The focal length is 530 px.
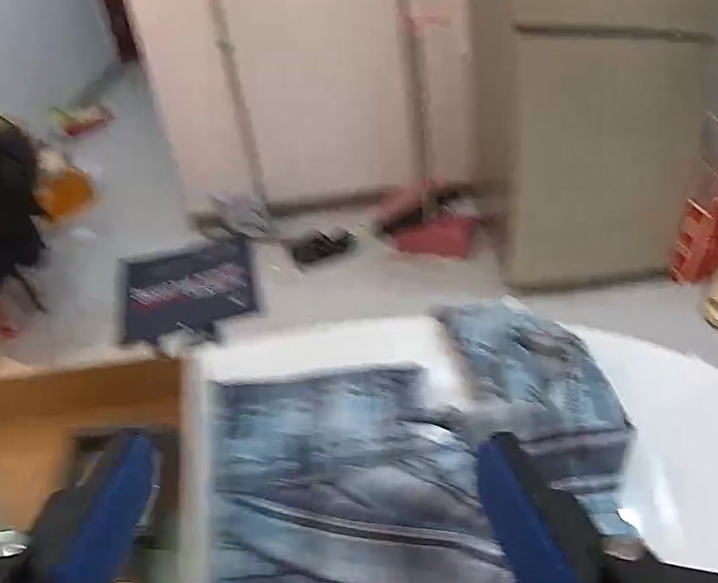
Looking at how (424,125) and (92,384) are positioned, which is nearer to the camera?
(92,384)

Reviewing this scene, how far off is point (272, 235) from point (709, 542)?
1.579 m

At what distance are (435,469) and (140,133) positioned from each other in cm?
277.7

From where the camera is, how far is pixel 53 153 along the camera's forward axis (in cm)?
196.2

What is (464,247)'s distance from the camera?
151.6 centimetres

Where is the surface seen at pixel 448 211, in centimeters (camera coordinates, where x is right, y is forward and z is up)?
(27.7, 160.9, 24.5)

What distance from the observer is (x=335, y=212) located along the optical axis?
174.8 centimetres

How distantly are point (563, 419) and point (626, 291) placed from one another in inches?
51.61

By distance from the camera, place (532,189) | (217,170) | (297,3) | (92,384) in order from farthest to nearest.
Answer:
(217,170) > (297,3) > (532,189) > (92,384)

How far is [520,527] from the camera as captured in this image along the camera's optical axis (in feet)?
0.282

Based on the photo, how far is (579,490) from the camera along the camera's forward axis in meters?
0.224

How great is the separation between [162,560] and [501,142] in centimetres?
122.5

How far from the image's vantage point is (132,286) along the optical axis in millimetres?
1578

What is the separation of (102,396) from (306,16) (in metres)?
1.315

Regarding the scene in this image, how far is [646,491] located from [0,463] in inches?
15.64

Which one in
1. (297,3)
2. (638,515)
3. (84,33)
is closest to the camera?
(638,515)

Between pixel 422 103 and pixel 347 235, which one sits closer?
pixel 422 103

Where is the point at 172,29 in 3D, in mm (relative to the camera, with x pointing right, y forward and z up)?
(-517, 1321, 752)

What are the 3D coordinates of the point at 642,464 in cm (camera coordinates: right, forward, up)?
(16.3, 26.0, -9.6)

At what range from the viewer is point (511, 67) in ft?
3.420

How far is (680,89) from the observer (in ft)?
3.306

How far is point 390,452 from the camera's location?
262 mm

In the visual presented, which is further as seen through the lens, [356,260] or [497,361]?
[356,260]
